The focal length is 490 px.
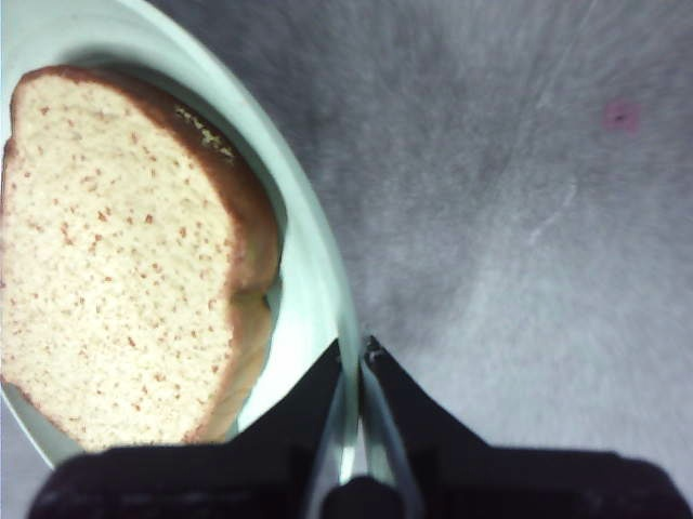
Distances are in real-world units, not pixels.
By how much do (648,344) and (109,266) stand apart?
18.1 cm

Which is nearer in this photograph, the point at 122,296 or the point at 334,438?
the point at 334,438

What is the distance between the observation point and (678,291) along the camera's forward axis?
0.520 feet

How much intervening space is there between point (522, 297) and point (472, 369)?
0.03 metres

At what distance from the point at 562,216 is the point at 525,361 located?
54 millimetres

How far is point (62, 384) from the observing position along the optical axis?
0.19 metres

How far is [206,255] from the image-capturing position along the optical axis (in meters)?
0.15

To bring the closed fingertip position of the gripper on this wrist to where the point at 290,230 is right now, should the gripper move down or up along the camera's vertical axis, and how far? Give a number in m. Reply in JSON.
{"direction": "up", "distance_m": 0.034}

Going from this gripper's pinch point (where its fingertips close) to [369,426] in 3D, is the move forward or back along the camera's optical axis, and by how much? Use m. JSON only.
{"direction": "back", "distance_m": 0.027}

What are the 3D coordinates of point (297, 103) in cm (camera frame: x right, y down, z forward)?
(-2.1, -5.7, 18.1)

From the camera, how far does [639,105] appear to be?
151 millimetres

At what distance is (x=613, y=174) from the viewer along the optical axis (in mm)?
157

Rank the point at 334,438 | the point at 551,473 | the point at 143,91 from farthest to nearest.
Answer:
the point at 143,91 > the point at 334,438 > the point at 551,473

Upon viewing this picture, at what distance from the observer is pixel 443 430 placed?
85 mm

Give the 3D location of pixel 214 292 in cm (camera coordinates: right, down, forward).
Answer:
(-4.3, 1.1, 14.8)

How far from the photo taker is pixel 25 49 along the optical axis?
0.17 metres

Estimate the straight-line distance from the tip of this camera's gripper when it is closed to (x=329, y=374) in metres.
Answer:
0.03

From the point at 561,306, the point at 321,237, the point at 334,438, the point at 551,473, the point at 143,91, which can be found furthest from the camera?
the point at 561,306

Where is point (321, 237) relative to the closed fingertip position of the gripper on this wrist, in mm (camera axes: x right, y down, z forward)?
(-8, -31, -12)

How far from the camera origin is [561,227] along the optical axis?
0.539 feet

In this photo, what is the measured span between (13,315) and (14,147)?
0.220ft

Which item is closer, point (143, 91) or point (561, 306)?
point (143, 91)

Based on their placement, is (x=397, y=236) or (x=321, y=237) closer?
(x=321, y=237)

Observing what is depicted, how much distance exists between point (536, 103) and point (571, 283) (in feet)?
0.20

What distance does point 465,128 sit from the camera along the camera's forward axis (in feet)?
0.55

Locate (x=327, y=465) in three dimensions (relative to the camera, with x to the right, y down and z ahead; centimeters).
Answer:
(-0.5, 3.8, 9.0)

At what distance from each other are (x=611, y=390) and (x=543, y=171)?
80 mm
